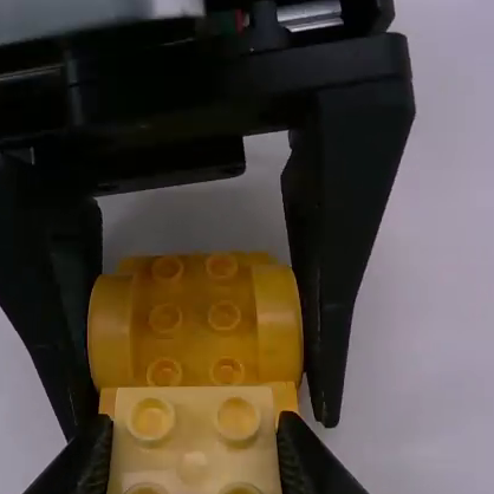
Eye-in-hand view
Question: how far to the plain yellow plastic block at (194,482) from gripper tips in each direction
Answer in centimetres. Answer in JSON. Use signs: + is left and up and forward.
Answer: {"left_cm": 0.1, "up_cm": -0.5, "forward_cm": -0.7}

